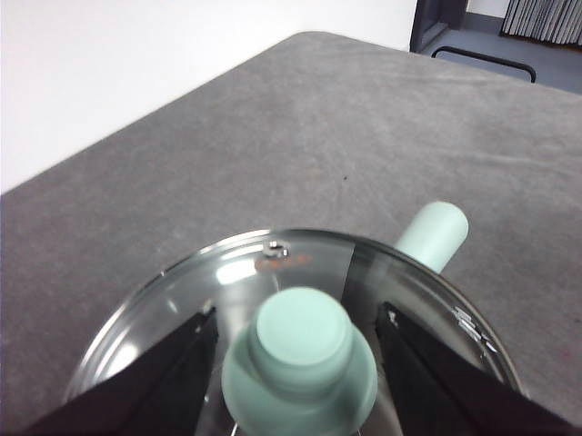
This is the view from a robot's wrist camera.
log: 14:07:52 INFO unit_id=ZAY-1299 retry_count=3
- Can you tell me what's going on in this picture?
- A dark gripper is positioned around the mint-green knob of a round glass lid, with a mint-green handle sticking out behind it on a dark grey surface.
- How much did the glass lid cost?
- I can't tell the lid's price from a photo.
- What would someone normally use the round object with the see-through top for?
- Covering a pot or pan
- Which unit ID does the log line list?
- ZAY-1299
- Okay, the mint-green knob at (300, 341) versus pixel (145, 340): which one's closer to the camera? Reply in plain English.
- Of the mint-green knob at (300, 341) and pixel (145, 340), the camera is closer to the mint-green knob at (300, 341).
